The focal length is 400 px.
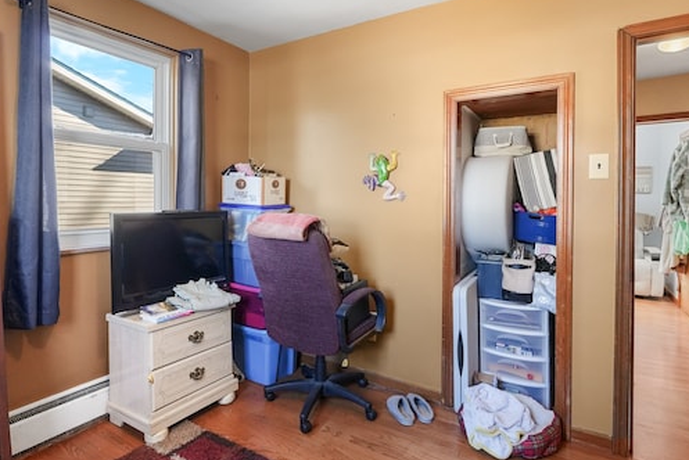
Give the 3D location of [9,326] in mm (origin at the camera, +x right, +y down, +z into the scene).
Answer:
(-1549, 444, 1719)

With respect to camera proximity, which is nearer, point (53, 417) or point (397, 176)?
point (53, 417)

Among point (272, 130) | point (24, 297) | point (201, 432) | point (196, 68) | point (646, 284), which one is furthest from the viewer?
point (646, 284)

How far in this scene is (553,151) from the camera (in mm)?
2350

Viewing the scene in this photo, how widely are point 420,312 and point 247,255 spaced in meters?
1.20

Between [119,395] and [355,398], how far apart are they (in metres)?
1.28

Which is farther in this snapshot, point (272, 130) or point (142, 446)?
point (272, 130)

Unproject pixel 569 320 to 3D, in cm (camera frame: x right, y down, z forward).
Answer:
(114, 46, 218)

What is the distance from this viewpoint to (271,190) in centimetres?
276

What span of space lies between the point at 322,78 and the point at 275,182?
0.83 meters

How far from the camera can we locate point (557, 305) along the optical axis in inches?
86.9

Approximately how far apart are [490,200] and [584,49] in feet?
2.89

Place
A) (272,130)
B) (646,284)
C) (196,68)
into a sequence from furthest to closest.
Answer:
1. (646,284)
2. (272,130)
3. (196,68)

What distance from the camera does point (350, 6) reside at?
2412mm

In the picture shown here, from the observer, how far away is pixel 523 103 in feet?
8.03

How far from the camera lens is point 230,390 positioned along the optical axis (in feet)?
7.79

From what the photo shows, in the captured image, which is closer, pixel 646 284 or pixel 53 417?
pixel 53 417

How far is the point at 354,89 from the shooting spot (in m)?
2.70

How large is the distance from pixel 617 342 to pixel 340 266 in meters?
1.47

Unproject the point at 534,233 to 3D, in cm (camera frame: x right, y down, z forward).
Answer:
(110, 1, 244)

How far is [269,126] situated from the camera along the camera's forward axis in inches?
121

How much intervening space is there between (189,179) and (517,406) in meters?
2.28

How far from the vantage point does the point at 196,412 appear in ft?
7.29
